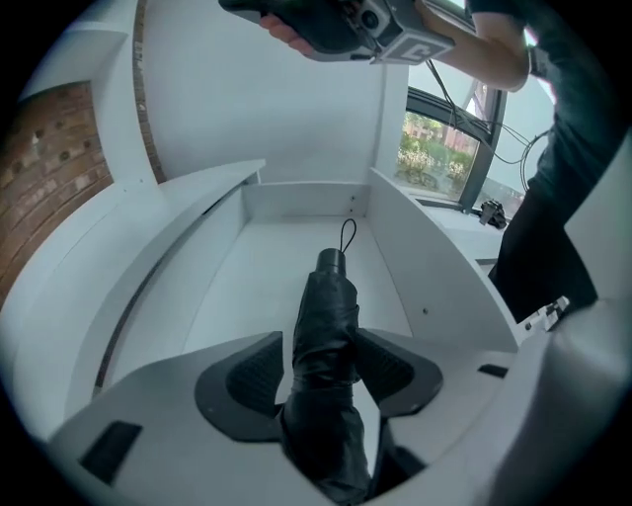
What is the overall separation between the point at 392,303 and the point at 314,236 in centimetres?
18.3

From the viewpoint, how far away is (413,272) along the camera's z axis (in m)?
0.170

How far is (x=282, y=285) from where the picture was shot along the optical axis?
21.7 cm

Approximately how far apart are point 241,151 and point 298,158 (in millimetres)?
223

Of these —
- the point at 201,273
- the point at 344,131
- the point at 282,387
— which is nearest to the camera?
the point at 282,387

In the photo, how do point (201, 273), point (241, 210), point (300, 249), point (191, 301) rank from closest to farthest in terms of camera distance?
point (191, 301), point (201, 273), point (300, 249), point (241, 210)

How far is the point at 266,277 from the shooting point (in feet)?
0.749

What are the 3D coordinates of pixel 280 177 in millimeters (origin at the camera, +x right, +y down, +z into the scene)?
(-134, -298, 524)

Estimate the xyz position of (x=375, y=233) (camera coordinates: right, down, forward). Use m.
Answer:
(0.119, -0.043, 0.283)

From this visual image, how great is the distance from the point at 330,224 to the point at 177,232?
26.7 centimetres

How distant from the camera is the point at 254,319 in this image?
0.180 m

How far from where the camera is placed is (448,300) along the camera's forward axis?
11.0 cm

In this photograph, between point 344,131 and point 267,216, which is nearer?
point 267,216

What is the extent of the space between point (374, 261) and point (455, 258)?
14.4 centimetres

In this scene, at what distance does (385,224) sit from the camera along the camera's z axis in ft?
0.799

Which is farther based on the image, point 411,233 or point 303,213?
point 303,213

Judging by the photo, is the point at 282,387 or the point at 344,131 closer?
the point at 282,387

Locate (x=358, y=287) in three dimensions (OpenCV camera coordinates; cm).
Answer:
(6.3, 4.7, 21.3)

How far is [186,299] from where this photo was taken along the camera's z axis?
16.3 centimetres

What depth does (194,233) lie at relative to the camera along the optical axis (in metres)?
0.179

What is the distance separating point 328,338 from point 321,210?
28.2cm

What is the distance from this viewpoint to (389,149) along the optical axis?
1.506 ft

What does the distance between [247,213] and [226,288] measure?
0.198 metres
